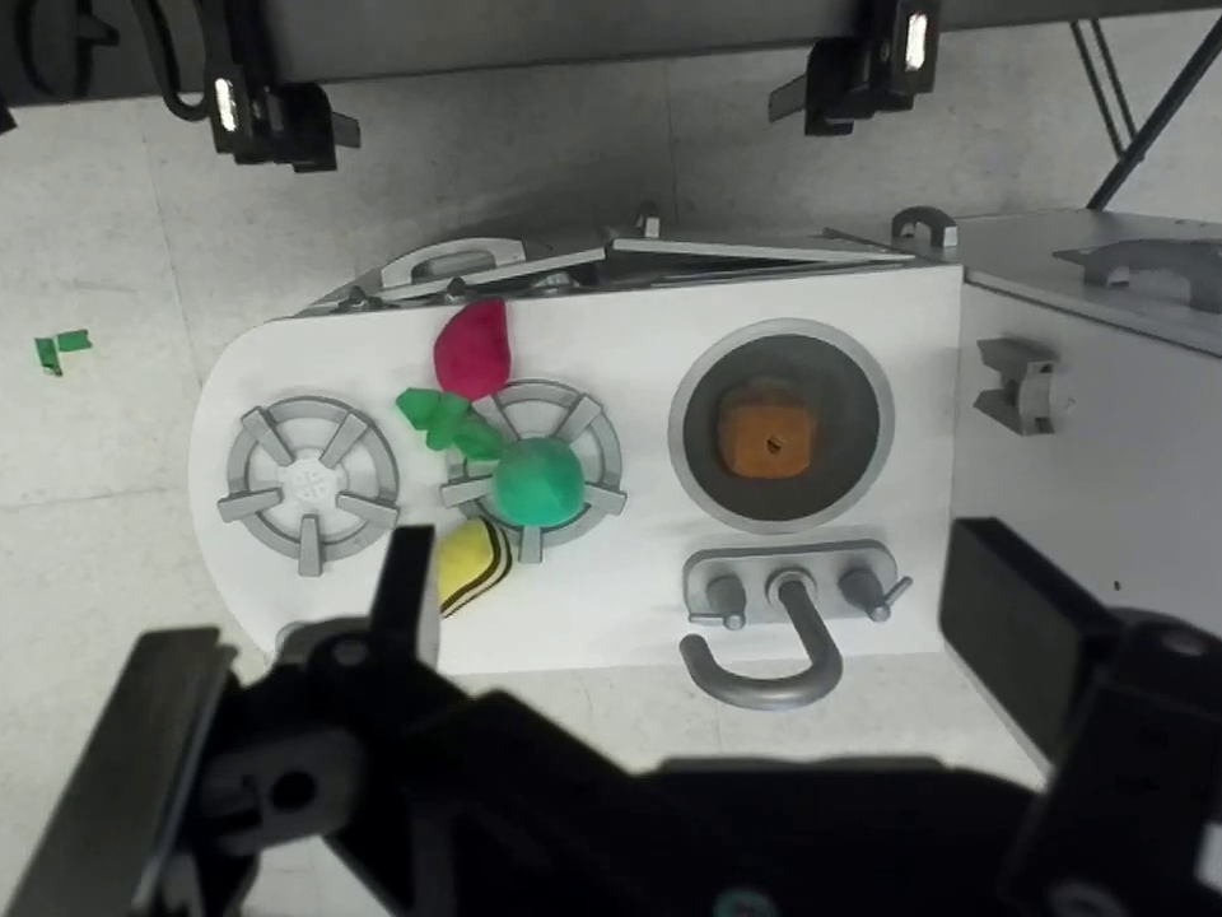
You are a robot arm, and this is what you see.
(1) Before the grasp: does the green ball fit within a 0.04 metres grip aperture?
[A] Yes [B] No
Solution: [B]
